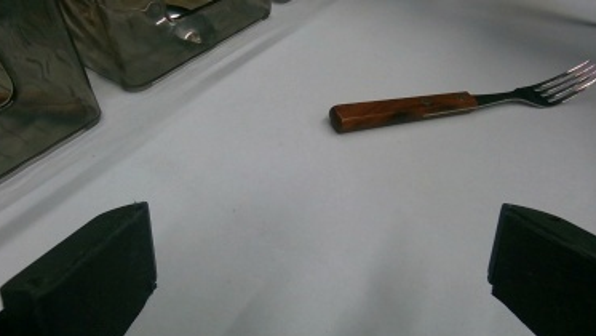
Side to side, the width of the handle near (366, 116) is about 0.016m.
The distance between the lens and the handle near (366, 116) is 0.201m.
